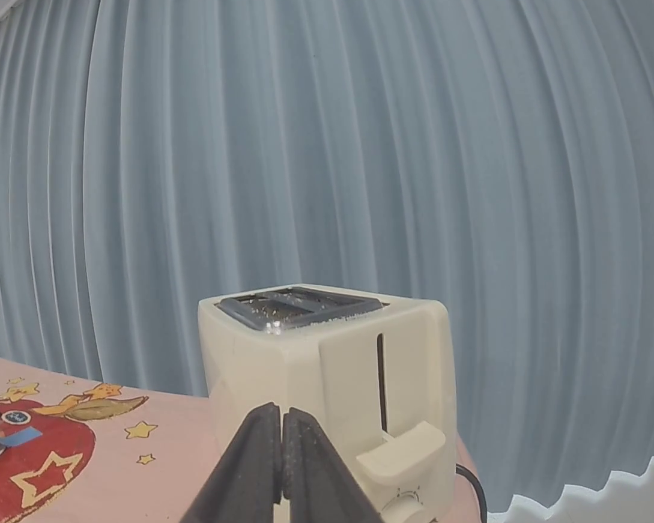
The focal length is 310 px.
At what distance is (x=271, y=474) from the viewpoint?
0.062 meters

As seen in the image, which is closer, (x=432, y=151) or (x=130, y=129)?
(x=432, y=151)

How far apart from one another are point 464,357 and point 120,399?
834mm

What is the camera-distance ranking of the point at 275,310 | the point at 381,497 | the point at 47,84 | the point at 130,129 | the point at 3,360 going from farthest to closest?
1. the point at 47,84
2. the point at 130,129
3. the point at 3,360
4. the point at 275,310
5. the point at 381,497

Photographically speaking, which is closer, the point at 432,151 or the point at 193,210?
the point at 432,151

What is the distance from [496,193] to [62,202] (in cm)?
154.9

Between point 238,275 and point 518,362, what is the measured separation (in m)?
0.842

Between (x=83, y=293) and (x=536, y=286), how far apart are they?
152.6cm

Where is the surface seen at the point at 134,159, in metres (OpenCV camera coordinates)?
(-0.672, -0.361, 0.935)

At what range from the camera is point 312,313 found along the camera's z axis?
193 millimetres

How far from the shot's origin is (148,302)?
967 mm

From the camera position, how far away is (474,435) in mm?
858

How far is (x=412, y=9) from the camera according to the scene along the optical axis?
2.472ft

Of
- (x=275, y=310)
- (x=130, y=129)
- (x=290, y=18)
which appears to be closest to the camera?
(x=275, y=310)

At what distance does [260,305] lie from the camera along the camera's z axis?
0.786 ft

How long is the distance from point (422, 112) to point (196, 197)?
0.715 metres

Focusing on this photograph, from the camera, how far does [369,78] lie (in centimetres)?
81.4

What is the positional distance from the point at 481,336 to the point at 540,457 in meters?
0.489

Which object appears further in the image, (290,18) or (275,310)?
(290,18)

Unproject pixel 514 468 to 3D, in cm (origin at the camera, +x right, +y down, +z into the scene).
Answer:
(61.8, 65.6, 82.7)

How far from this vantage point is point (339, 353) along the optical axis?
0.143 metres

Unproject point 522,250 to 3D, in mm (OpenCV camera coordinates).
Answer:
(520, -25, 770)

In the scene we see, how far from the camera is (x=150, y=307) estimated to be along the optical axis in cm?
97.0
